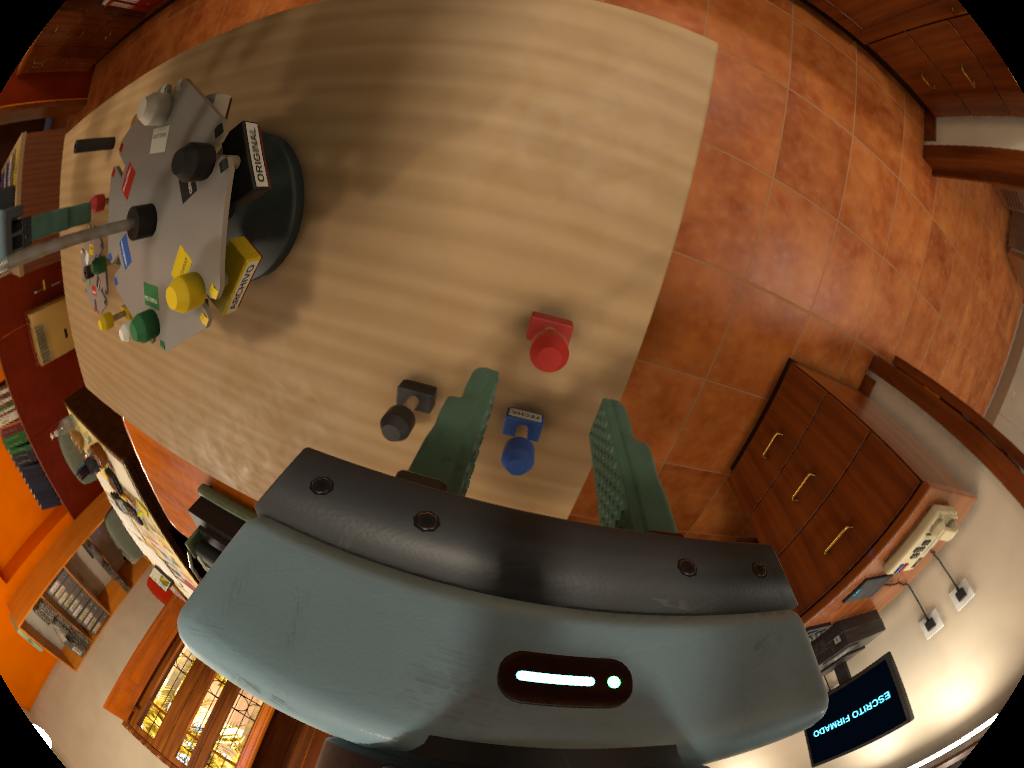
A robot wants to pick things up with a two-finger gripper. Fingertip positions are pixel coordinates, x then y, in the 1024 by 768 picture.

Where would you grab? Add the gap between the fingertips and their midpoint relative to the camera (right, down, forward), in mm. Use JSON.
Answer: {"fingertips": [[516, 338], [584, 340]], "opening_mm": 44, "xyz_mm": [24, -28, 223]}

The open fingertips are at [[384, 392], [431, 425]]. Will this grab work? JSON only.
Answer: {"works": true}

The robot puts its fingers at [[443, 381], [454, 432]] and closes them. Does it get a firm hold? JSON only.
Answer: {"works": false, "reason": "misses"}

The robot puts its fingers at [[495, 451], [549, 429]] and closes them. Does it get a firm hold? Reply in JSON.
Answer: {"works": true}

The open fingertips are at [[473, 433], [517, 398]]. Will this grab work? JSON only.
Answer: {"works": false, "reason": "misses"}

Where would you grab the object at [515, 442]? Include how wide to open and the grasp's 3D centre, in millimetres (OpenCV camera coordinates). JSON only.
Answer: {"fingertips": [[499, 455], [543, 421]], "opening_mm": 46, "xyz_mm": [6, 41, 259]}

